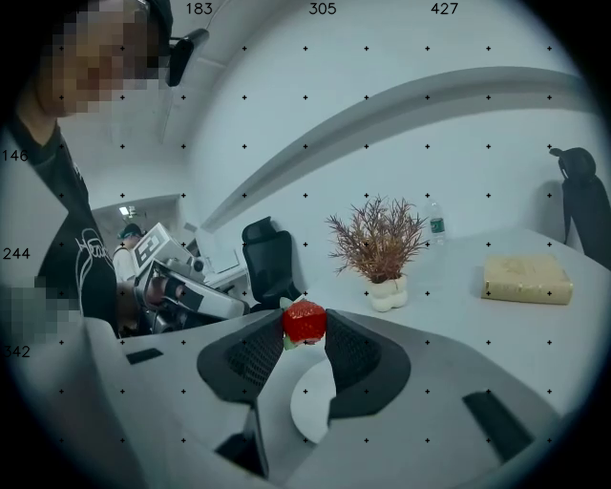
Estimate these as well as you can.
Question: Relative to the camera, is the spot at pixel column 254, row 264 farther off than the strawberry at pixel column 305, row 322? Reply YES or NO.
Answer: YES

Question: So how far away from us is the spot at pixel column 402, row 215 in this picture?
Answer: 27.8 centimetres

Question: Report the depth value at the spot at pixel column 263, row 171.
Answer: 99.7 centimetres

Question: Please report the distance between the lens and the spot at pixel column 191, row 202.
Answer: 203.1 centimetres

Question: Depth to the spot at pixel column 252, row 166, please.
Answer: 97.3 centimetres

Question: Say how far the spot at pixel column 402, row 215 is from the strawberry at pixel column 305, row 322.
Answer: 30.0 centimetres

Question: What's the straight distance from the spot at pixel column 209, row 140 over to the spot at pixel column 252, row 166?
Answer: 101.9 centimetres

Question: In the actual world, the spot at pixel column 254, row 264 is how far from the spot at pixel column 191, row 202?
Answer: 188.3 centimetres

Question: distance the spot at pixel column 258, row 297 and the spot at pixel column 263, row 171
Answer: 105.4 centimetres

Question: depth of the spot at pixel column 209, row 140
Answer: 130.4 centimetres

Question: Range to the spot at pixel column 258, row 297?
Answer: 120.9 centimetres

